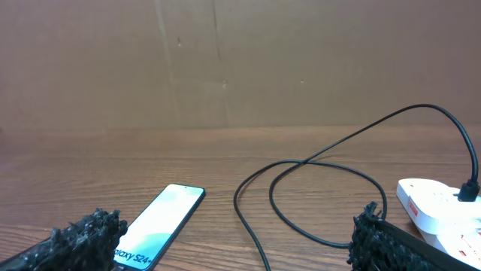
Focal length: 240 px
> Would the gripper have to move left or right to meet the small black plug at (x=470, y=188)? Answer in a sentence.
To center on the small black plug at (x=470, y=188), the arm must translate right.
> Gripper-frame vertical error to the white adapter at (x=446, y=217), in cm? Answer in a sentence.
In the tool frame, the vertical correction needed to align with the white adapter at (x=446, y=217) is 11.5 cm down.
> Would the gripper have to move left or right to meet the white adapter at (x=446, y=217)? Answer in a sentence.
To center on the white adapter at (x=446, y=217), the arm must translate right.
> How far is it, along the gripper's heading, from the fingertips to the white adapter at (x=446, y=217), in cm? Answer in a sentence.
Projected onto the approach axis, the distance from the fingertips to the white adapter at (x=446, y=217) comes to 12.6 cm.
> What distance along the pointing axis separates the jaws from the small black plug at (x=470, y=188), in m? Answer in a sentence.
The forward offset of the small black plug at (x=470, y=188) from the gripper's fingertips along the gripper's axis is 0.139 m.
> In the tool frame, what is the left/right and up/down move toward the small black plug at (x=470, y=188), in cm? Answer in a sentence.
To line the gripper up with the small black plug at (x=470, y=188) in its own frame, it should move 24.4 cm right and 8.7 cm down.
